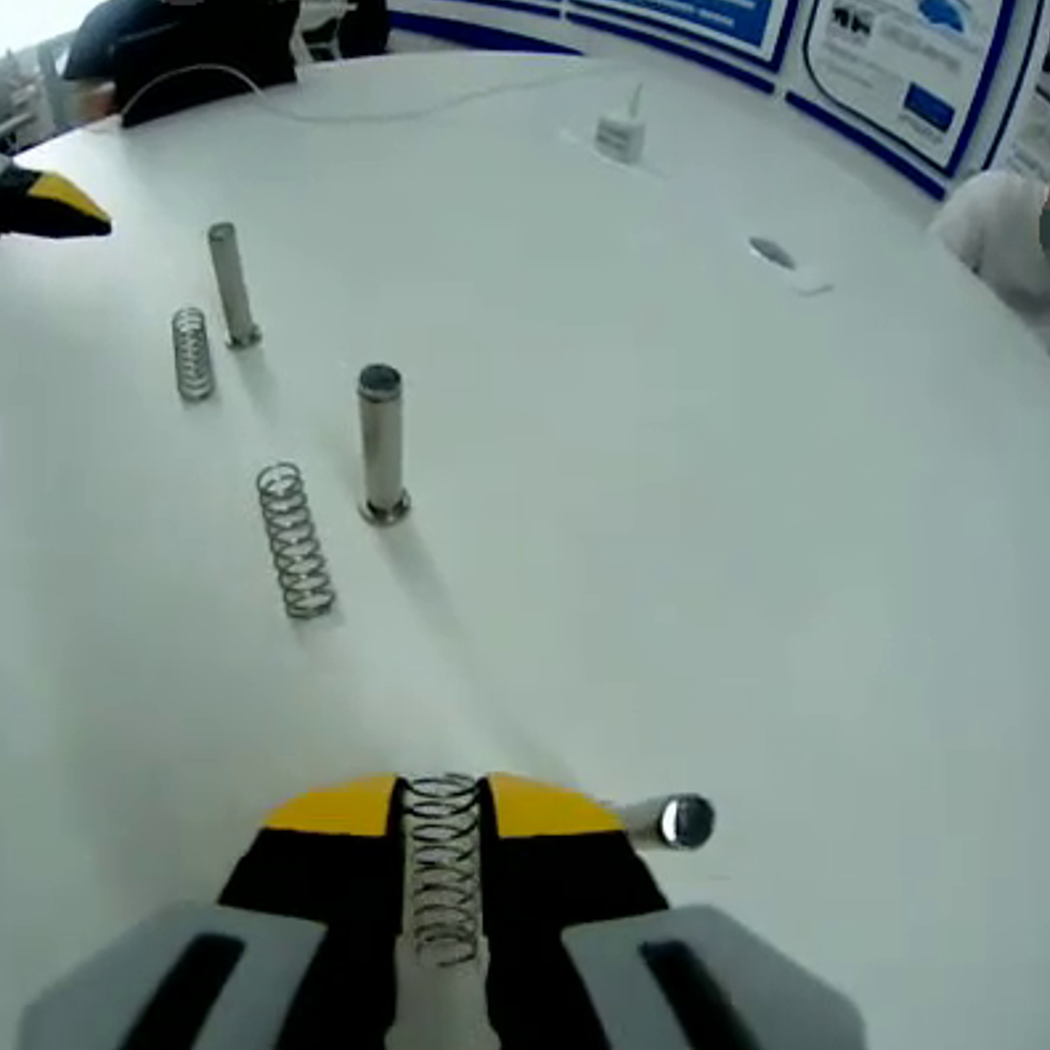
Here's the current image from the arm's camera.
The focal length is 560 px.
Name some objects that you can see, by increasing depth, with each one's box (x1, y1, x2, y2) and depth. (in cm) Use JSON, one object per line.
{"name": "silver metal pin", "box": [615, 793, 716, 851], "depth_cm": 8.5}
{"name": "silver metal pin", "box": [358, 363, 411, 525], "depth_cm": 14.1}
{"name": "silver metal pin", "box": [207, 223, 262, 350], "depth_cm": 18.7}
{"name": "white power adapter", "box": [594, 85, 644, 164], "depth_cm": 38.1}

